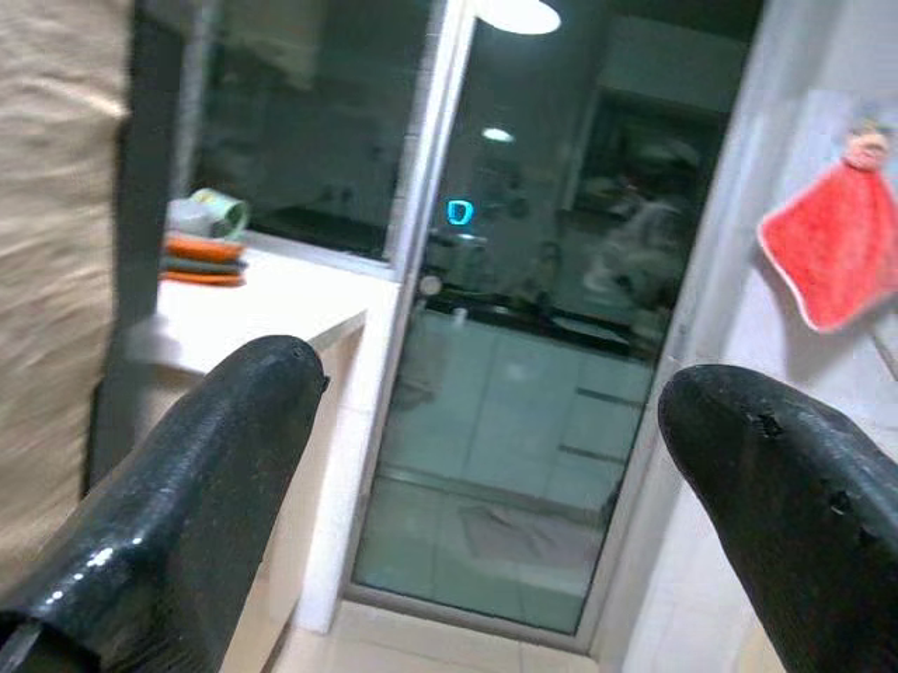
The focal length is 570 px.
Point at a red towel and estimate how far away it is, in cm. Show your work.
Location: (831, 241)
Endpoints: (806, 192), (878, 300)
Size in pixels = sqrt((878 - 806)^2 + (300 - 192)^2) = 130 px
True size: about 21.5 cm
Distance from the camera = focal length * true size / size in pixels = 570 * 21.5 / 130 = 94.3 cm
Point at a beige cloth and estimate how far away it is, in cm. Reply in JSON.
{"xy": [63, 48], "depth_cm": 31.5}
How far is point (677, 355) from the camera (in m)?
1.169
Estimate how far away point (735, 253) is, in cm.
106.7
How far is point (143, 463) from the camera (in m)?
0.061
